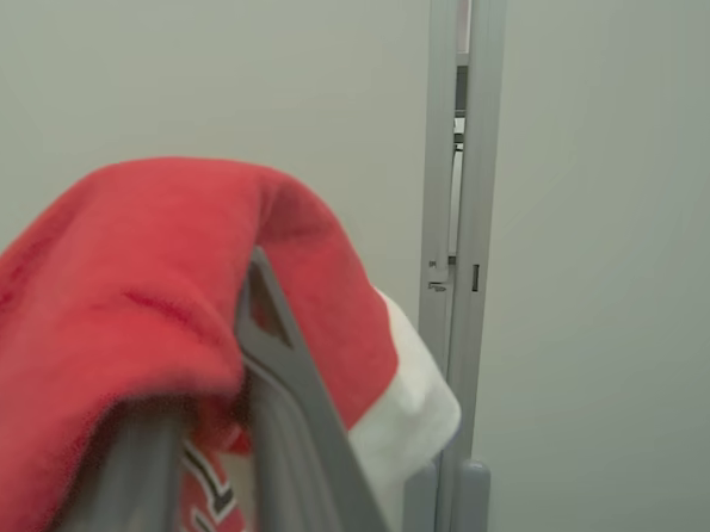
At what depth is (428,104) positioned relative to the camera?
2.407 ft

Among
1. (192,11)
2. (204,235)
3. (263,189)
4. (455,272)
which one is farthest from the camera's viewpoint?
(455,272)

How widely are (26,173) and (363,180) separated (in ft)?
1.45

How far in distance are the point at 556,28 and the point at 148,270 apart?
747mm

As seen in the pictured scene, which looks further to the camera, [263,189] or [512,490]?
[512,490]

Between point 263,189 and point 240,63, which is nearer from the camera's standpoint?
point 263,189

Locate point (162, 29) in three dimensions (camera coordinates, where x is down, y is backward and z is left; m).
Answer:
(-0.294, -0.671, 0.230)

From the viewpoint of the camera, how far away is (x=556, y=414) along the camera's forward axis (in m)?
0.83

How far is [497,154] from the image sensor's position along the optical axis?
758mm

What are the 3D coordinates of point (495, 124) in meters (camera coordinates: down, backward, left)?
(-0.170, -0.748, -0.163)

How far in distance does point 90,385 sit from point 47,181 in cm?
74.4

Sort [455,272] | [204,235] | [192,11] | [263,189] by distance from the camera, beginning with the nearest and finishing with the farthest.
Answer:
1. [204,235]
2. [263,189]
3. [192,11]
4. [455,272]

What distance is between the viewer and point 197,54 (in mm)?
684

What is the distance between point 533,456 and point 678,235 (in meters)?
0.32

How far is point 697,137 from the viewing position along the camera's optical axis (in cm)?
76.7

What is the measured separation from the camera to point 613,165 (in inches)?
30.26

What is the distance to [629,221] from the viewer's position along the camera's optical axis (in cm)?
78.4

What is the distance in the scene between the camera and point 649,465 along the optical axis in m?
0.85

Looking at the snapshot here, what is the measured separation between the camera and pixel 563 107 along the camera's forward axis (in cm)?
74.9

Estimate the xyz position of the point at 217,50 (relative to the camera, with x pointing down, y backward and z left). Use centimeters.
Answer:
(-26.5, -68.6, 16.3)

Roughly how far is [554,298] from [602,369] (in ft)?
0.34

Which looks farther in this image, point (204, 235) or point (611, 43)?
point (611, 43)

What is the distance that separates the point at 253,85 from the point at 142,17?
0.16 m
